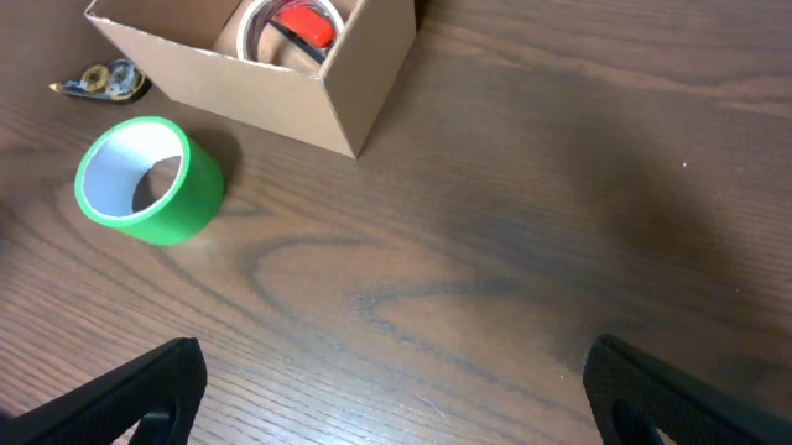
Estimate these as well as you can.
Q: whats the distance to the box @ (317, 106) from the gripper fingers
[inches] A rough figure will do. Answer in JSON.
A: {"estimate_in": 8}
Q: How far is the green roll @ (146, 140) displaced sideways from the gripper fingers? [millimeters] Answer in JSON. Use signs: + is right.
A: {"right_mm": -197}
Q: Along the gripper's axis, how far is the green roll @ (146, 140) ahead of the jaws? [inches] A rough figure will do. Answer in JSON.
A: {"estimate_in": 9}
